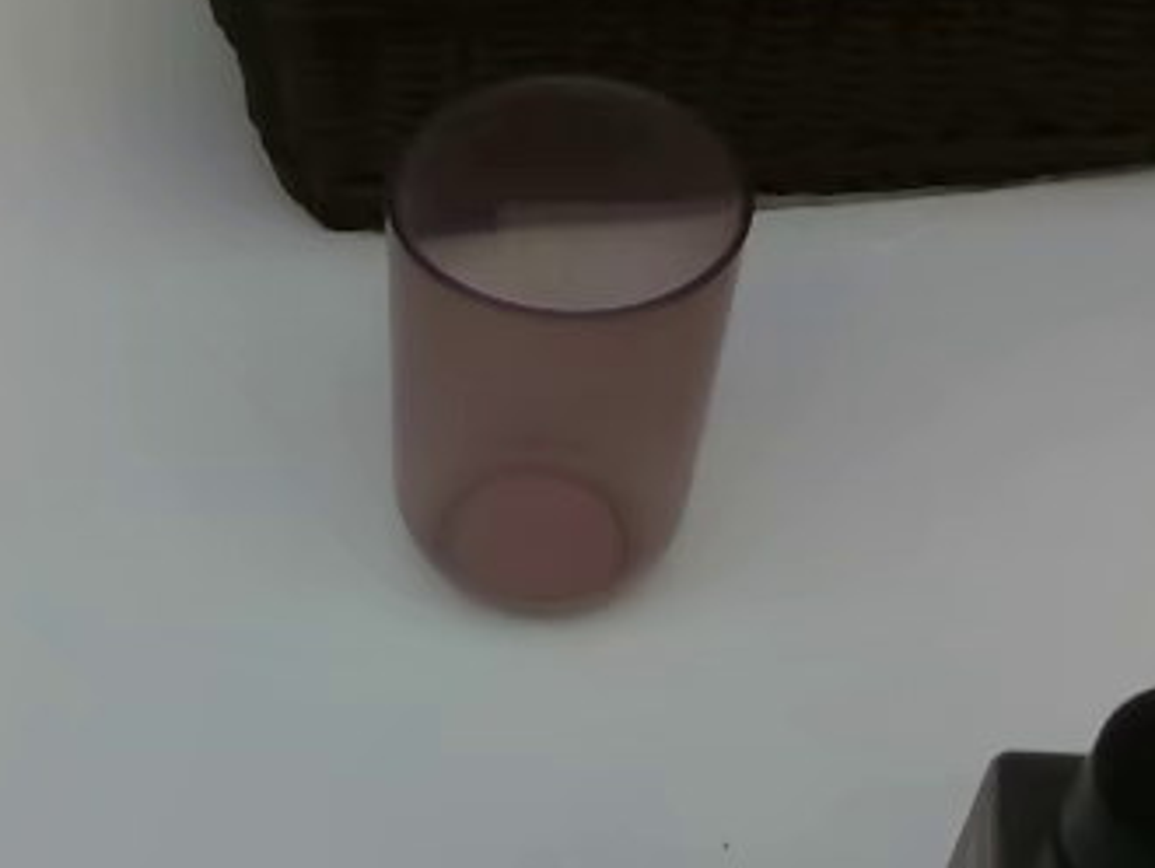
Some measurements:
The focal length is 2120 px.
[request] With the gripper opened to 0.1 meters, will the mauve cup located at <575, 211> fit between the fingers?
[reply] Yes
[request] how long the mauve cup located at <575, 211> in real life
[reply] Roughly 0.104 meters
